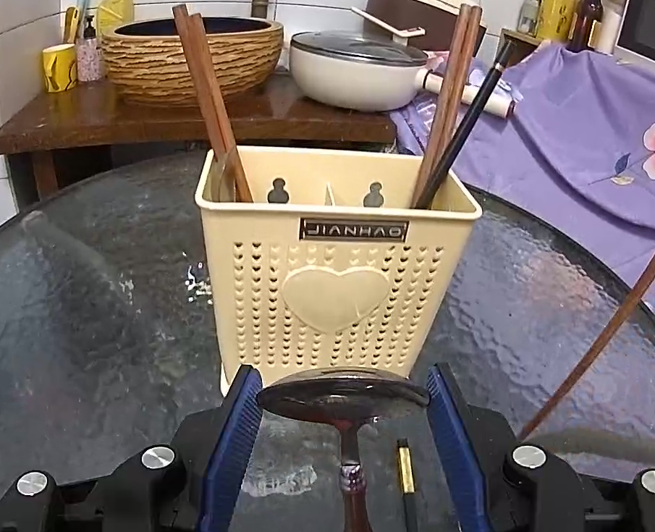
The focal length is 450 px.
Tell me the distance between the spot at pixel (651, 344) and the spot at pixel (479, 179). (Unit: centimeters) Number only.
49.9
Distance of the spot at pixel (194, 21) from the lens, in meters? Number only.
0.202
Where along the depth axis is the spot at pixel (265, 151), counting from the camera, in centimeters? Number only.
25.4
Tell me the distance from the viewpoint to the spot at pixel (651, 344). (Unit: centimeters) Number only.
37.7
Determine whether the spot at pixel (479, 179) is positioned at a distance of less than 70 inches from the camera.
Yes.
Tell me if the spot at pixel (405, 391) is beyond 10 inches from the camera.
No.
